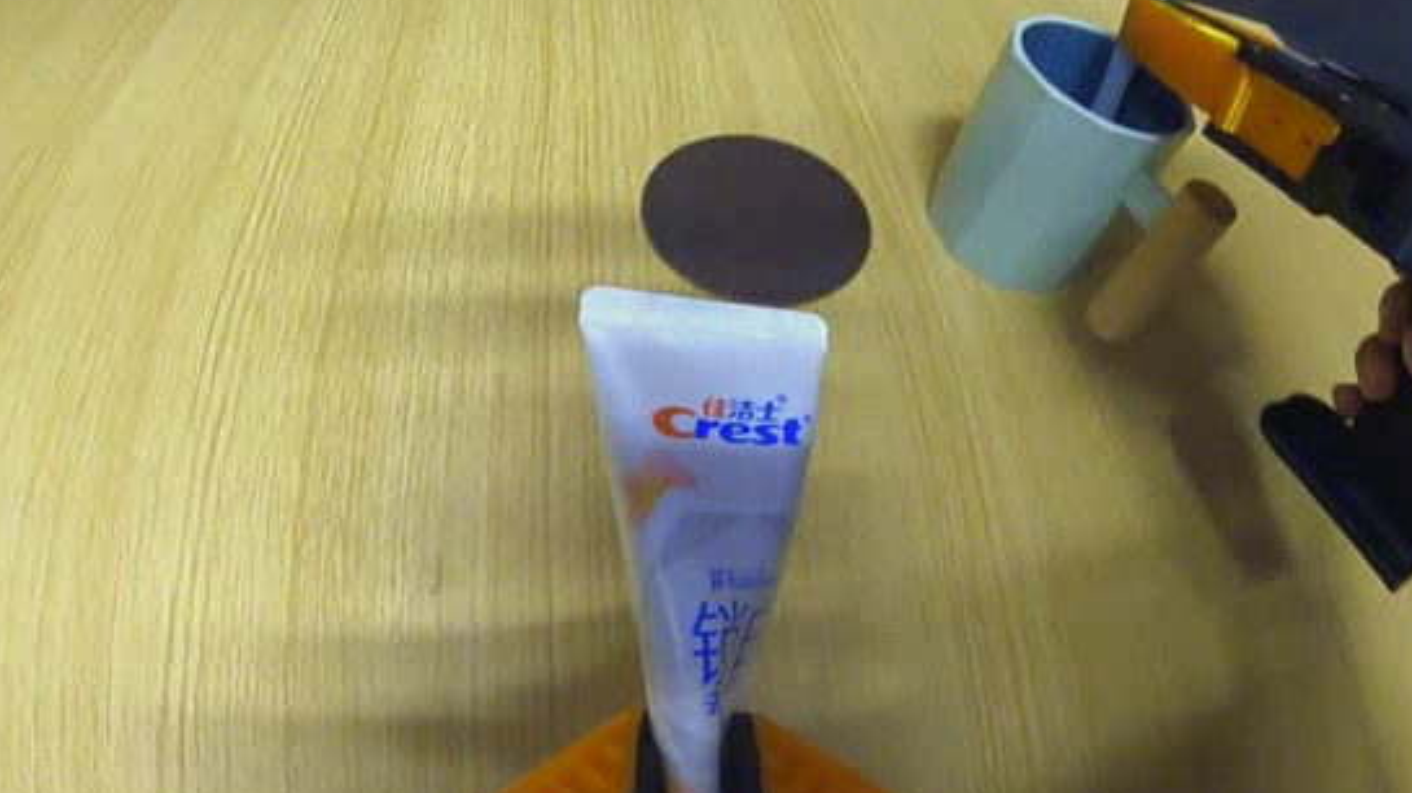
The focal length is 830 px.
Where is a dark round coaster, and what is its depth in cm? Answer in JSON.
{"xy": [755, 218], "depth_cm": 34.5}
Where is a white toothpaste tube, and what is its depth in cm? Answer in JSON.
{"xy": [706, 457], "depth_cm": 11.7}
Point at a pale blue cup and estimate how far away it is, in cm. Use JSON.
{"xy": [1037, 172], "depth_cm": 30.1}
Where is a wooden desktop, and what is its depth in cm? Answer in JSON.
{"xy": [154, 457], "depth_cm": 25.0}
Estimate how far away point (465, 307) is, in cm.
30.2
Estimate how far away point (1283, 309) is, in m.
0.376
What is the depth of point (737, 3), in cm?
43.9
